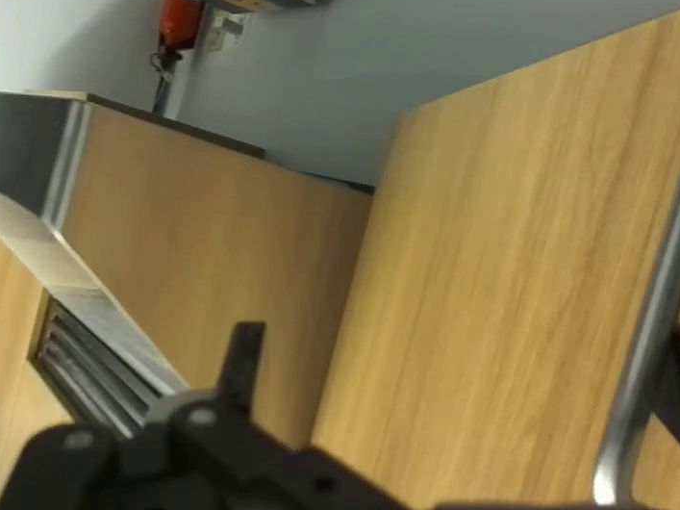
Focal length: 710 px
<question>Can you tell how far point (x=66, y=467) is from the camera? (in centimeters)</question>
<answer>10.0 centimeters.</answer>
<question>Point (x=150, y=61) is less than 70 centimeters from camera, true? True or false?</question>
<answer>False.</answer>
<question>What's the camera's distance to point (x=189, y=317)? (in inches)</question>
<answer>17.7 inches.</answer>
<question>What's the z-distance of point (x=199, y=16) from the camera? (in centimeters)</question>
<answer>166.6 centimeters.</answer>
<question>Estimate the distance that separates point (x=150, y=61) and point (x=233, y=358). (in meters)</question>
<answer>1.685 meters.</answer>
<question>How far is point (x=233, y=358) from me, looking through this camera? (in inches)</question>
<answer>5.2 inches.</answer>
